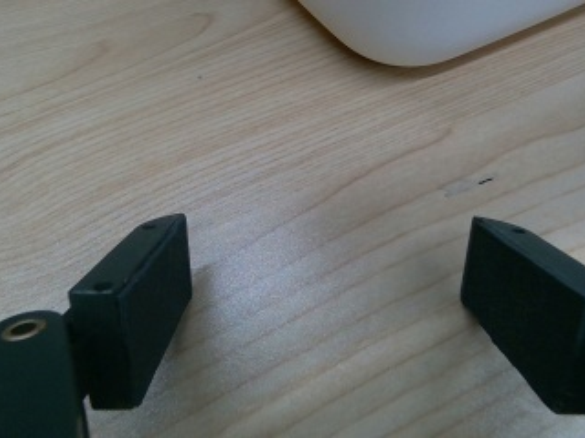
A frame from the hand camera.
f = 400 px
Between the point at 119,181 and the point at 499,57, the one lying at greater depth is the point at 499,57.
